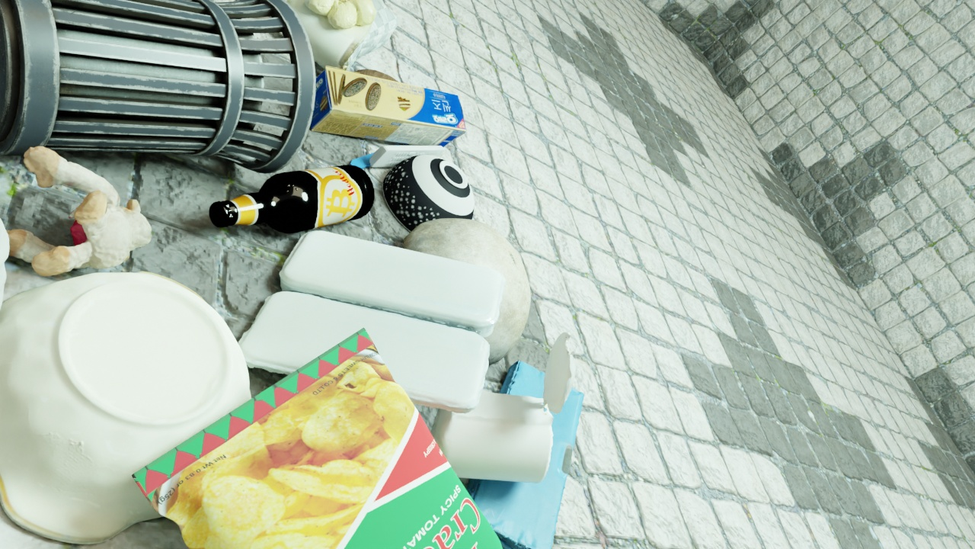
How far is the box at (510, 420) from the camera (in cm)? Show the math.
Edges: (565, 334), (459, 477)
Real span across the line of sight: about 15.4 cm
Span in pixels = sqrt((565 - 459)^2 + (477 - 334)^2) = 178 px
Focal length: about 700 px
Depth = focal length * real span / span in pixels = 700 * 15.4 / 178 = 60.6 cm
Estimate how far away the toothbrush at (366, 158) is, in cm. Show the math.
Edges: (351, 160), (412, 155)
Real span across the line of sight: about 7.8 cm
Span in pixels = sqrt((412 - 351)^2 + (160 - 155)^2) = 61 px
Depth = focal length * real span / span in pixels = 700 * 7.8 / 61 = 89.5 cm
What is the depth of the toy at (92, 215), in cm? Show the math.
Edges: (8, 232), (151, 231)
Real span across the line of sight: about 10.6 cm
Span in pixels = sqrt((151 - 8)^2 + (232 - 231)^2) = 143 px
Depth = focal length * real span / span in pixels = 700 * 10.6 / 143 = 51.9 cm
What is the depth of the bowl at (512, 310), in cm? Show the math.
Edges: (421, 223), (514, 347)
Real span across the line of sight: about 17.1 cm
Span in pixels = sqrt((514 - 421)^2 + (347 - 223)^2) = 155 px
Depth = focal length * real span / span in pixels = 700 * 17.1 / 155 = 77.2 cm
